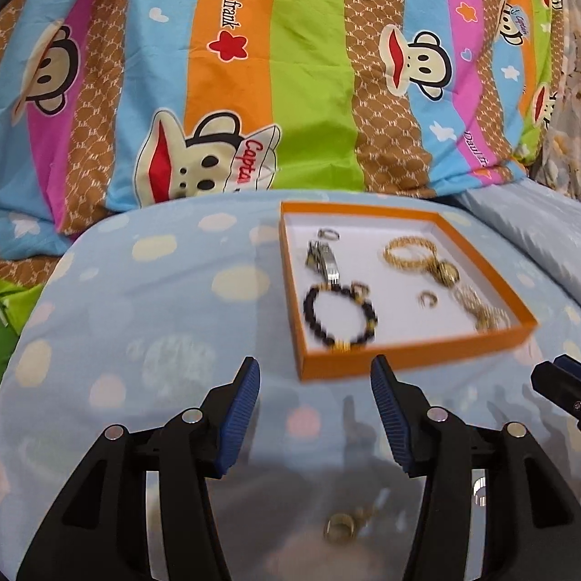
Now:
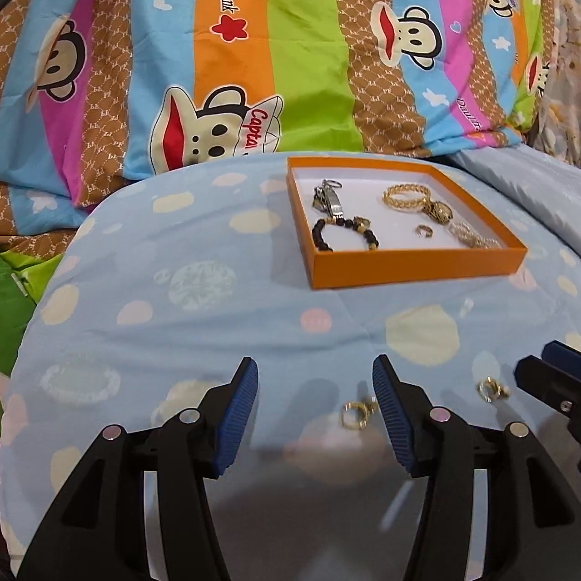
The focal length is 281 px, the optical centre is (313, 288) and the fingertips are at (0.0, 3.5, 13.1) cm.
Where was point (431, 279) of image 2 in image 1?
[433, 366]
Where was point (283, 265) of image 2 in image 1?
[268, 345]
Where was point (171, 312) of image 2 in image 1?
[144, 398]
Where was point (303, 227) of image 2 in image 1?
[293, 297]
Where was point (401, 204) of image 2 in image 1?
[404, 263]
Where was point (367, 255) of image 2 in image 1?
[363, 351]
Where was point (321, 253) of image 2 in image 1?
[311, 349]
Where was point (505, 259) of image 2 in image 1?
[513, 336]
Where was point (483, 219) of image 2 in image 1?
[491, 282]
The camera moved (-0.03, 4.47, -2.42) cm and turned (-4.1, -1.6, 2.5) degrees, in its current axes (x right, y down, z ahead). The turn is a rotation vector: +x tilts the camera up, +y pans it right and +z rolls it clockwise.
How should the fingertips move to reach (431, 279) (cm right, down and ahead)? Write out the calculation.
In image 1: (433, 366)
Lens distortion: too large to triangulate
Depth by eye ≈ 20.5 cm
Right of the camera ≈ 9.2 cm
Down from the camera ≈ -0.7 cm
From the fingertips = (right, down, depth) − fingertips = (9.2, -0.7, 20.5) − (0.0, 3.5, 13.1) = (9.2, -4.2, 7.4) cm
Would closing now pinch that exact spot? no
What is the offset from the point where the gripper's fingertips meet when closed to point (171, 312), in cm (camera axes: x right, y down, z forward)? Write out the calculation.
In image 1: (144, 398)
Lens distortion: too large to triangulate
Depth by eye ≈ 17.1 cm
Right of the camera ≈ -9.6 cm
Down from the camera ≈ 1.6 cm
From the fingertips = (right, down, depth) − fingertips = (-9.6, 1.6, 17.1) − (0.0, 3.5, 13.1) = (-9.6, -1.9, 4.0) cm
Would closing now pinch that exact spot? no
